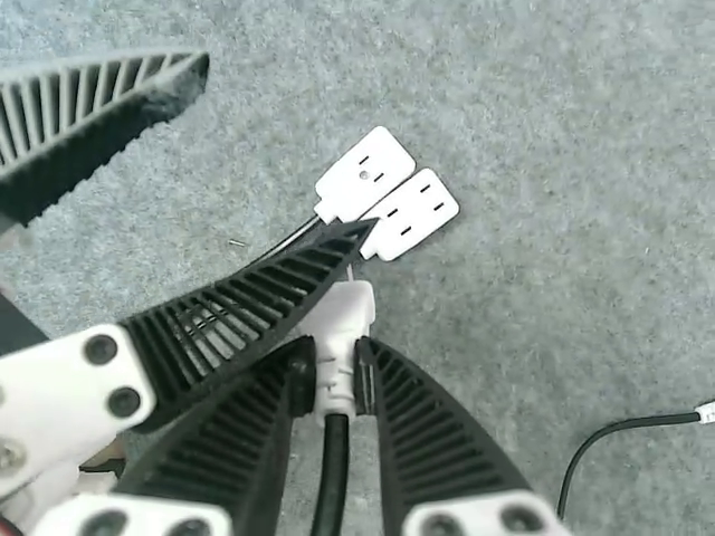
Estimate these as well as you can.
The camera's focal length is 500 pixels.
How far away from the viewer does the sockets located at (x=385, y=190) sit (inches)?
10.6 in
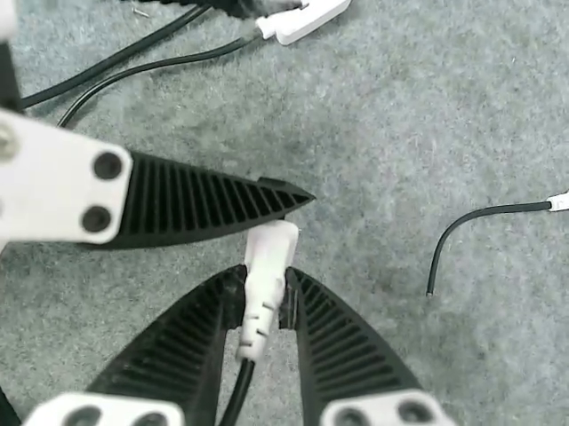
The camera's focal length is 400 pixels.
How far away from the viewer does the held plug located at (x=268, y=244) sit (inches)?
4.9 in
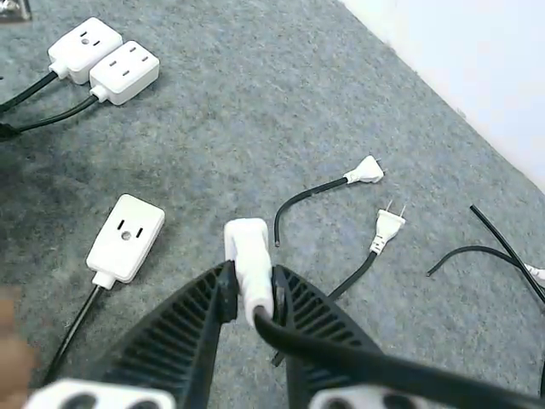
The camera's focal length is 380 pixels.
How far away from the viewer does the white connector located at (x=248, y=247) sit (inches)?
5.3 in
